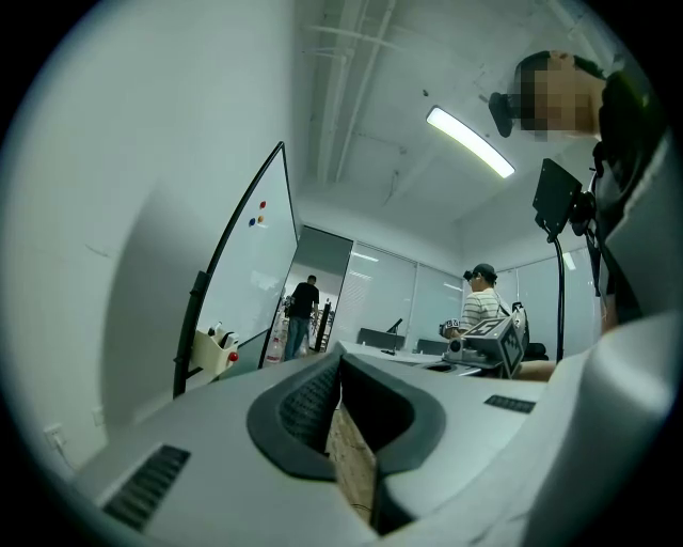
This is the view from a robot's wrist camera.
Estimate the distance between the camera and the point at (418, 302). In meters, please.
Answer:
2.45 meters
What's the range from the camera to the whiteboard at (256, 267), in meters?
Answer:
0.67 meters
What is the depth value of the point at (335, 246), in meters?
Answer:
2.56 meters
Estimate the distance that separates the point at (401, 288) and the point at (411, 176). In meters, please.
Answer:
1.70 meters
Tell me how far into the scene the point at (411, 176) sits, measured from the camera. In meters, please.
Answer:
2.03 meters
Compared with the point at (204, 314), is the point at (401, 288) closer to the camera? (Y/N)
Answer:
N
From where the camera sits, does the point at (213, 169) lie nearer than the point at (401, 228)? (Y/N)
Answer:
Y
